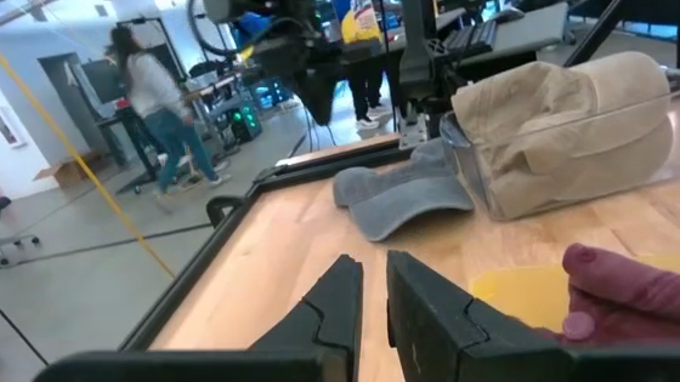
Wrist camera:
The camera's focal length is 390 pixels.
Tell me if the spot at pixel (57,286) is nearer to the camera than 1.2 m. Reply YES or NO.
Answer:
NO.
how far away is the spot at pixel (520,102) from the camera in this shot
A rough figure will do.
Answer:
0.47 m.
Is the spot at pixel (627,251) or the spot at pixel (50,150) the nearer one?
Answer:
The spot at pixel (627,251).
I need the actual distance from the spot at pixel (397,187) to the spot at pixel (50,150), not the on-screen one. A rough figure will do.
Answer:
6.21 m.
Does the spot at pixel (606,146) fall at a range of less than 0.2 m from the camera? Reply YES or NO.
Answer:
NO.
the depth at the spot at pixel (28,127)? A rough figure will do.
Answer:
5.06 m.
